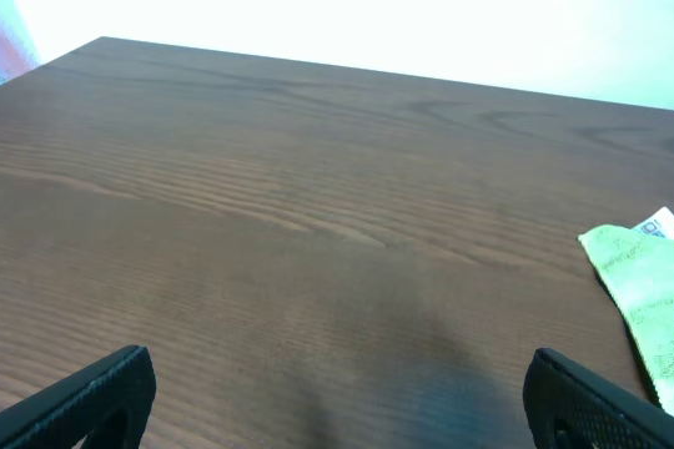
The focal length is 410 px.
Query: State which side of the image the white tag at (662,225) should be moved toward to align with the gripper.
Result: left
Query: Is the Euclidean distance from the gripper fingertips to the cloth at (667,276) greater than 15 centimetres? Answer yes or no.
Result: yes
